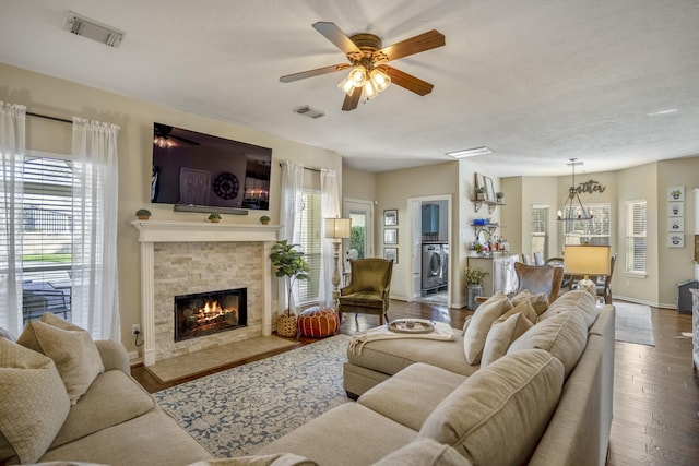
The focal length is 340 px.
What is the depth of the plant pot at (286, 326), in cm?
439.1
